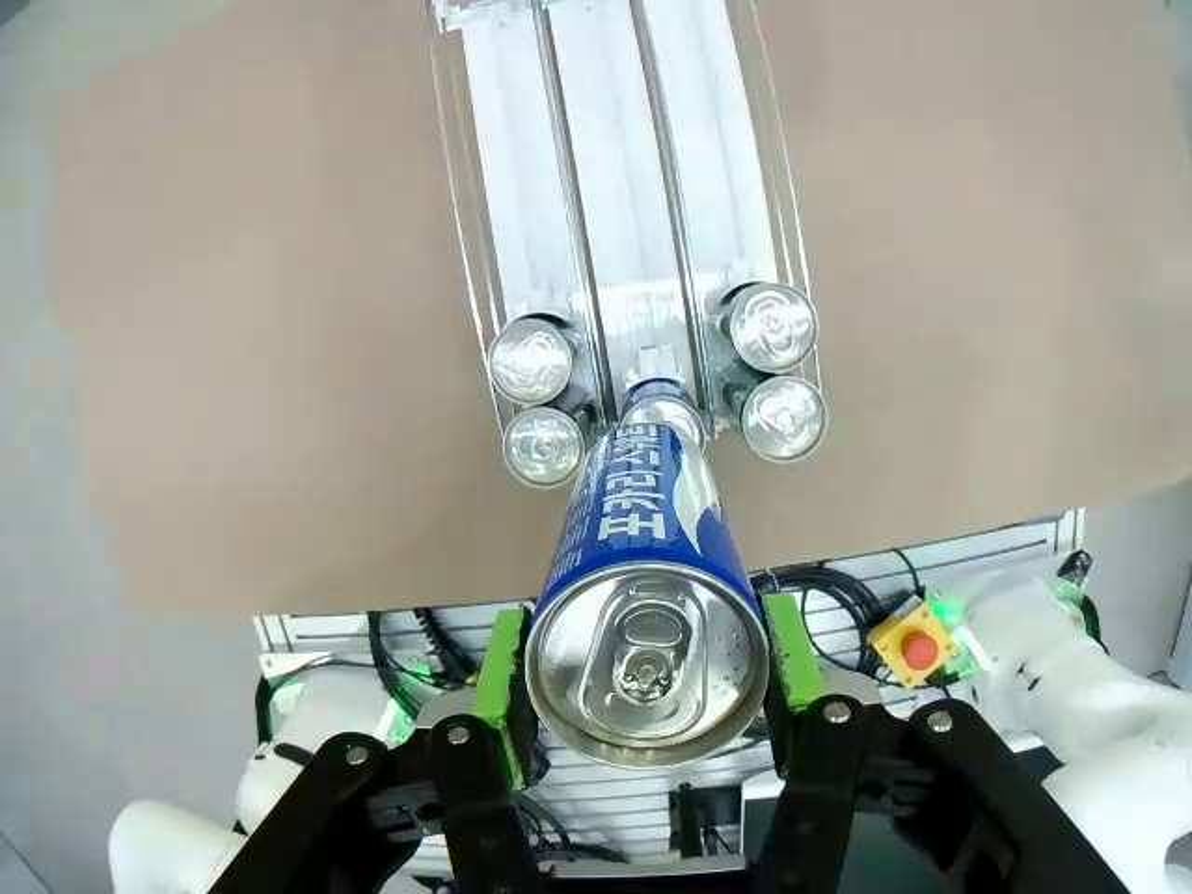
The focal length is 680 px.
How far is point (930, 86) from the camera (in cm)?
45.2
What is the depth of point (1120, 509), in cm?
140.3
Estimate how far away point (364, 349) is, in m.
0.539
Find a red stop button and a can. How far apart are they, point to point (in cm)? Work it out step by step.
Red stop button: pixel (921, 652), depth ≈ 61.8 cm
Can: pixel (647, 650), depth ≈ 12.6 cm
Offset in the image plane ≈ 36.4 cm
Depth offset = 61.8 − 12.6 = 49.2 cm
Straight-line distance = √(offset in the image plane² + depth offset²) = √(36.4² + 49.2²) = 61.2 cm
